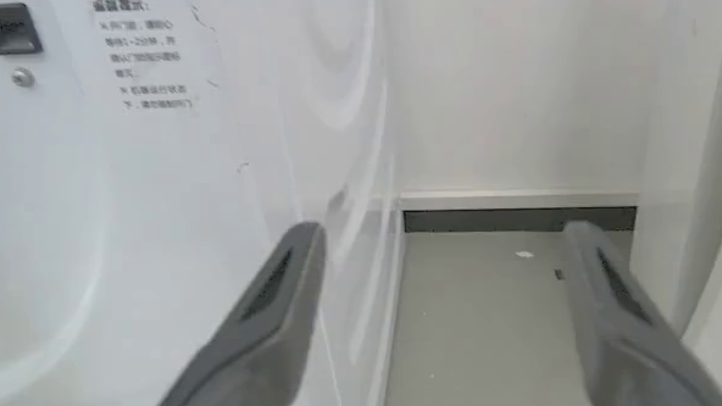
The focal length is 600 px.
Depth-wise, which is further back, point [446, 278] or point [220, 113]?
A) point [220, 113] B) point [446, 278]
B)
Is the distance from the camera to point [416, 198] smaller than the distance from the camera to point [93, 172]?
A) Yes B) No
B)
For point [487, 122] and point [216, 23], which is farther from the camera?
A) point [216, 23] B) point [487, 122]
B)
